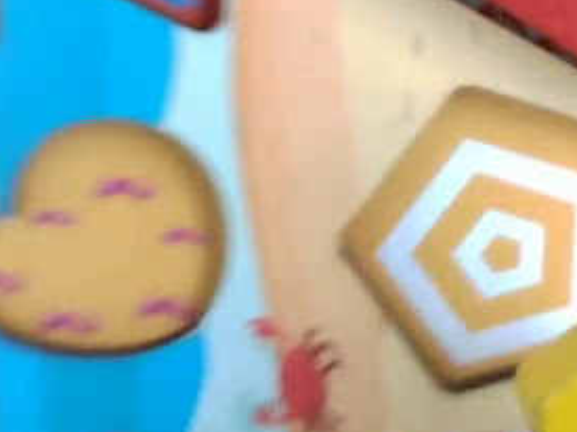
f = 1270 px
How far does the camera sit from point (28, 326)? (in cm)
15.5 cm, roughly.
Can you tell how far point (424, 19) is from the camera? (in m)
Looks like 0.145 m.
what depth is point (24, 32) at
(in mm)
147 mm, roughly.
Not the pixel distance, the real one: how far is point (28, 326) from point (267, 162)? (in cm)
Just about 3.6 cm.
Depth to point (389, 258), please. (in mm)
149 mm.
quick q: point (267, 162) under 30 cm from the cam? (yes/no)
yes
